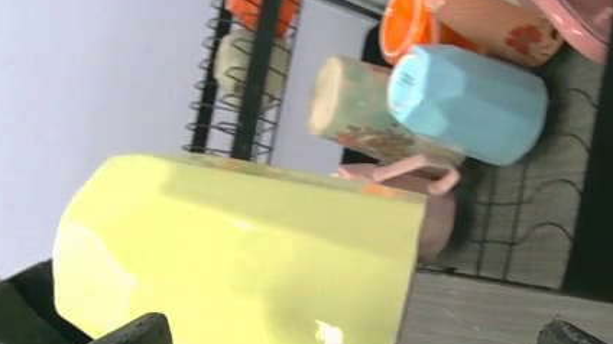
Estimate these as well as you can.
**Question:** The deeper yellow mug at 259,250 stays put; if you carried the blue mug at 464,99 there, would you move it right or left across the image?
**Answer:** left

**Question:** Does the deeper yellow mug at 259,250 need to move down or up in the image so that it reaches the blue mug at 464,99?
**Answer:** up

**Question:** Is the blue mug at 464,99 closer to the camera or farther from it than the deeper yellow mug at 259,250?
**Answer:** farther

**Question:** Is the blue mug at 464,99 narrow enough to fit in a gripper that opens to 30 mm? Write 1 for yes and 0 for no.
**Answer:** 0

